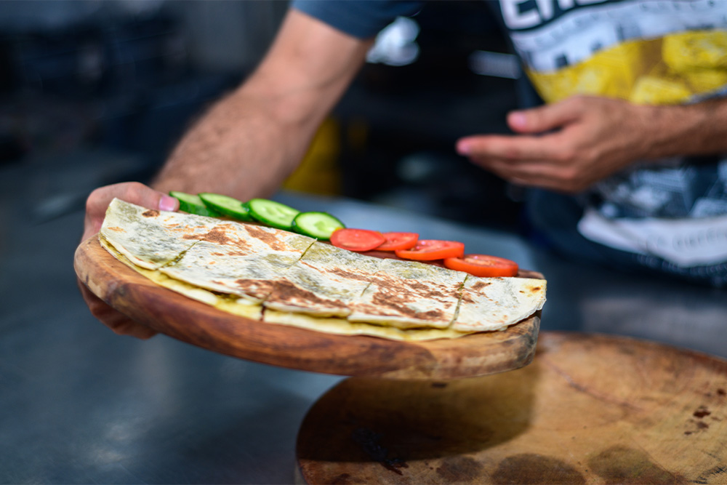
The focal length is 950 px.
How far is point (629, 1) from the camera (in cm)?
93.6
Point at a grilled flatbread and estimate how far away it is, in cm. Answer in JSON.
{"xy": [310, 280], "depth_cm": 66.2}
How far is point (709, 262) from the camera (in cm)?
99.9
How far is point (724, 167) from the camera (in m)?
0.965
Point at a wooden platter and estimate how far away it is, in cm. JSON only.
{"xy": [296, 339], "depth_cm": 60.2}
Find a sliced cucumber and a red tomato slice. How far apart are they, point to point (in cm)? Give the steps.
Sliced cucumber: pixel (316, 225), depth ≈ 76.7 cm
Red tomato slice: pixel (483, 265), depth ≈ 73.7 cm
Offset in the image plane ≈ 13.5 cm
Depth offset = 76.7 − 73.7 = 3.0 cm
Straight-line distance = √(offset in the image plane² + depth offset²) = √(13.5² + 3.0²) = 13.8 cm
